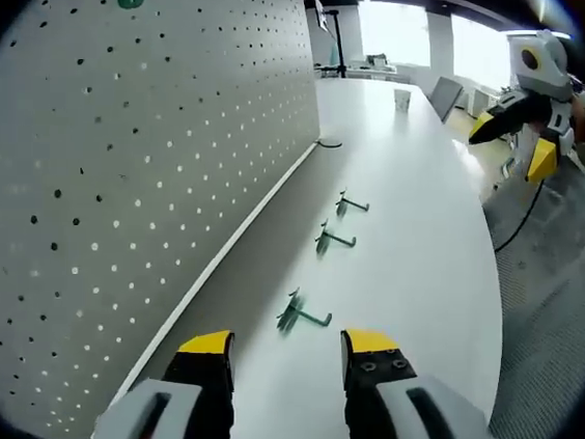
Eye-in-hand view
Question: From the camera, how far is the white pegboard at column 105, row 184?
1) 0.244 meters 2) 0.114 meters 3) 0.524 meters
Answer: 2)

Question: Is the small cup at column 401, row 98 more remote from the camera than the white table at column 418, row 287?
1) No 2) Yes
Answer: 2)

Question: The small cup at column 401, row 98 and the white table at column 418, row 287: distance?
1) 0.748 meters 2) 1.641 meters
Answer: 1)

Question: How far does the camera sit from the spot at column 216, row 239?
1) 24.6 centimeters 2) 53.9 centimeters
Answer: 1)

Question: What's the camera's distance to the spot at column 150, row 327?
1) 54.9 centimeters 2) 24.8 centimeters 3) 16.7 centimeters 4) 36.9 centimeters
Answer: 3)

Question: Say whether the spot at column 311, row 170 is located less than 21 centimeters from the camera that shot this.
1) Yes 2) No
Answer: 2)

